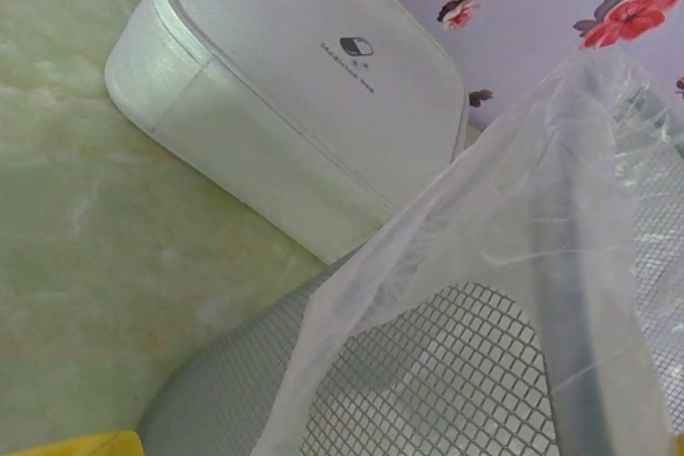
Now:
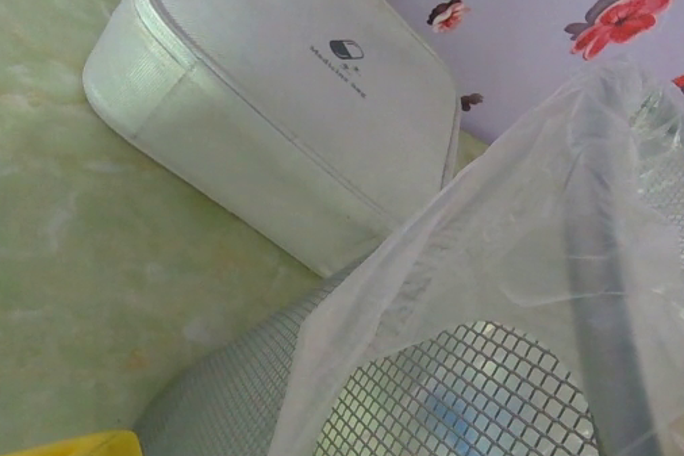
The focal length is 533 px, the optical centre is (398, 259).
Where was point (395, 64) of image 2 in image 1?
[404, 60]
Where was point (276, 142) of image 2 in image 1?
[287, 135]
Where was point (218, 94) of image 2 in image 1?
[231, 89]
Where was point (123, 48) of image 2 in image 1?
[143, 45]
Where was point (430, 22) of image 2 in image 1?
[440, 19]
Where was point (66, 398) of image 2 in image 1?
[88, 374]
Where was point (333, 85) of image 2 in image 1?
[342, 81]
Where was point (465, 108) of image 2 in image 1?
[474, 104]
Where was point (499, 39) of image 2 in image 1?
[508, 36]
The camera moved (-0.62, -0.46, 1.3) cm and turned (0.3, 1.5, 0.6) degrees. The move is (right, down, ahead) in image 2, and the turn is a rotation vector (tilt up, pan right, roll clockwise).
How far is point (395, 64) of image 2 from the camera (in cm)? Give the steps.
Match in image 1: (404, 60)
Lens distortion: small
Corrected for the turn = (404, 60) rotated by (-0.3, -1.5, -0.6) degrees = (388, 63)
Disparity in x = 388 − 395 = -7 px, too small to triangulate
Depth ≈ 44.7 cm
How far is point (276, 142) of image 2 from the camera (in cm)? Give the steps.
Match in image 1: (287, 135)
Lens distortion: small
Corrected for the turn = (287, 135) rotated by (-0.3, -1.5, -0.6) degrees = (271, 138)
Disparity in x = 271 − 276 = -5 px, too small to triangulate
Depth ≈ 32.3 cm
